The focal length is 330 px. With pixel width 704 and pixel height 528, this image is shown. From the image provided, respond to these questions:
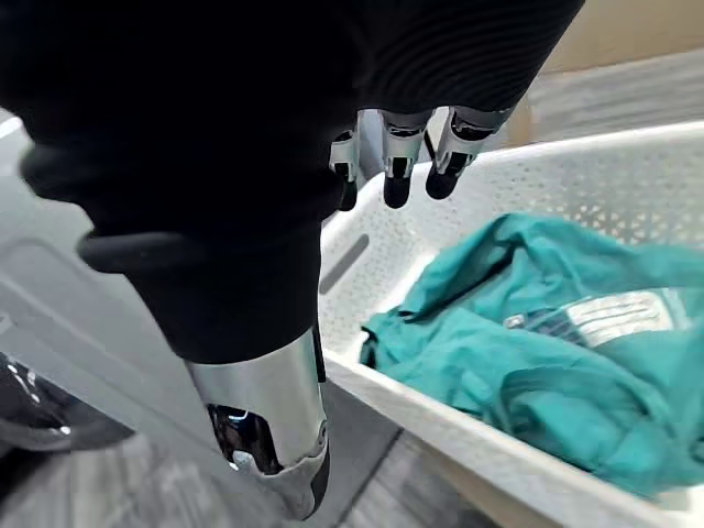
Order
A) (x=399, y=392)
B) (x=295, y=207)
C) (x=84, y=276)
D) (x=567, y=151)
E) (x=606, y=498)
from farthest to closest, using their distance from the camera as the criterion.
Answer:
1. (x=84, y=276)
2. (x=567, y=151)
3. (x=399, y=392)
4. (x=606, y=498)
5. (x=295, y=207)

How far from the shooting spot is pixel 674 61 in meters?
0.306

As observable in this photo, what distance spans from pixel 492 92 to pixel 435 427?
0.604 ft

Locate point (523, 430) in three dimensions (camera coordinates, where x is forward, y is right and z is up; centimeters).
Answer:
(20.6, 11.1, -9.6)

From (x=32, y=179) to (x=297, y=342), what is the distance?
50 millimetres

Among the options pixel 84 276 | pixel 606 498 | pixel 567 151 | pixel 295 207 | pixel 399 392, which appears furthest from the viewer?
pixel 84 276

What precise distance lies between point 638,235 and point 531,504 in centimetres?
22.8

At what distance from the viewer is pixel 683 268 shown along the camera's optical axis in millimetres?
236

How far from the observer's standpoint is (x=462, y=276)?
1.086ft

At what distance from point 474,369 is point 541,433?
5.4cm

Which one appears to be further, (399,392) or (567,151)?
(567,151)

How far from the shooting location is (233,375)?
0.205 ft

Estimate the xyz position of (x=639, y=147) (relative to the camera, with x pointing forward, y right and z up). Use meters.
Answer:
(0.239, 0.215, 0.093)

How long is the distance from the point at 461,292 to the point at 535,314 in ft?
0.243

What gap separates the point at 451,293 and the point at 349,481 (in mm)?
471

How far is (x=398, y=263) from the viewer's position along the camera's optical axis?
447 mm

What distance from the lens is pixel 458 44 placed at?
0.068 m

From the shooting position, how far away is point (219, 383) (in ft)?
0.213

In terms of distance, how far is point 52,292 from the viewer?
0.339m

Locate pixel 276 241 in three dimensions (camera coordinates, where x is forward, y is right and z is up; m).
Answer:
(0.053, -0.011, 0.006)

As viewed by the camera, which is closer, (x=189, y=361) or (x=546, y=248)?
(x=189, y=361)

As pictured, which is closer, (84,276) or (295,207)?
(295,207)

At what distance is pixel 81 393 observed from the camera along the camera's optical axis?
1.177 ft
